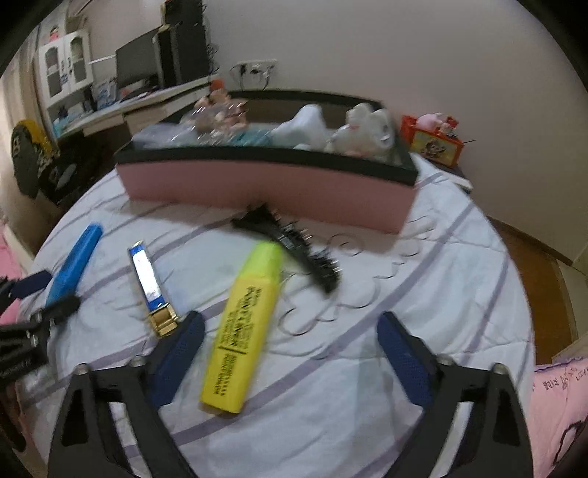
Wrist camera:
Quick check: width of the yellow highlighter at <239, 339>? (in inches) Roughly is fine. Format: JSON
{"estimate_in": 1}

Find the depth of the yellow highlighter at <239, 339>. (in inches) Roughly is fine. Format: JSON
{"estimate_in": 4}

